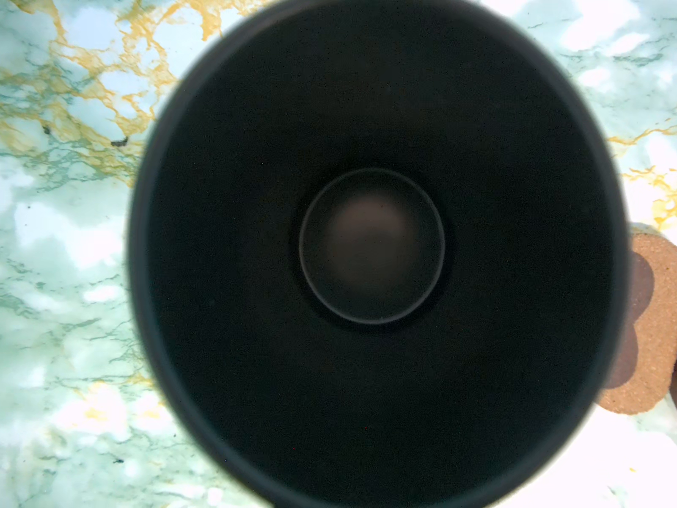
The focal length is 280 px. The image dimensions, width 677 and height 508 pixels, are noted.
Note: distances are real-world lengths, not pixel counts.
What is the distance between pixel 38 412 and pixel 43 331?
4.1 cm

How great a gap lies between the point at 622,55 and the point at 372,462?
0.223m

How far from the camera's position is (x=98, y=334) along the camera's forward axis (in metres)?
0.168

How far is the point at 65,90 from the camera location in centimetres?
16.1

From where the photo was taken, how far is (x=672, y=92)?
5.40 inches

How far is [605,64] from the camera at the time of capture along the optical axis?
140 millimetres

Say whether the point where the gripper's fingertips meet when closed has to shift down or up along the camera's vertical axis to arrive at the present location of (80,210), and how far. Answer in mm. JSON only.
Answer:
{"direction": "up", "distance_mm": 68}

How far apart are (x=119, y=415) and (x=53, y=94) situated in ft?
0.537

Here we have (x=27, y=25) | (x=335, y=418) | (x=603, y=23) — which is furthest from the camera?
(x=27, y=25)

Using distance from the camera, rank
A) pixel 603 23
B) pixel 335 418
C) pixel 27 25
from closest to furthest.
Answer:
pixel 335 418
pixel 603 23
pixel 27 25

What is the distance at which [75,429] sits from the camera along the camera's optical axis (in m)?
0.172

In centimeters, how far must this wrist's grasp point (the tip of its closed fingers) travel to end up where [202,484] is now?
13.1

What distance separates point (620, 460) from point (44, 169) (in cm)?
34.9

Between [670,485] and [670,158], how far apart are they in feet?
0.571

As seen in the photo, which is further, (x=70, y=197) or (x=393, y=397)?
(x=70, y=197)

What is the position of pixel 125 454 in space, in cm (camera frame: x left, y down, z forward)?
(11.4, 10.1, 17.1)

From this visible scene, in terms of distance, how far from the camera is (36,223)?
0.547 feet

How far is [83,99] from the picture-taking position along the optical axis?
161 millimetres

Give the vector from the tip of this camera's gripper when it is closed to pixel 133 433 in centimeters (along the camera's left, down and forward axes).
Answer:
(11.9, 4.5, 7.3)

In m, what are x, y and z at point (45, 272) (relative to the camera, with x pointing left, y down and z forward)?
(0.154, 0.008, 0.168)

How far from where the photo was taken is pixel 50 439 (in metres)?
0.173

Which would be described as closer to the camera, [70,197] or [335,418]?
[335,418]

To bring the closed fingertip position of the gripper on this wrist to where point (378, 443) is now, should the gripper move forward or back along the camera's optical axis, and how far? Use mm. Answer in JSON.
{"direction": "back", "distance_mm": 30}

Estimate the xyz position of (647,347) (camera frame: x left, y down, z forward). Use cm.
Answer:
(-16.9, 4.8, 14.2)

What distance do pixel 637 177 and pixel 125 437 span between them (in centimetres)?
31.2

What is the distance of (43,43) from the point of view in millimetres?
161

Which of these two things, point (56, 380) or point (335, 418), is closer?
point (335, 418)
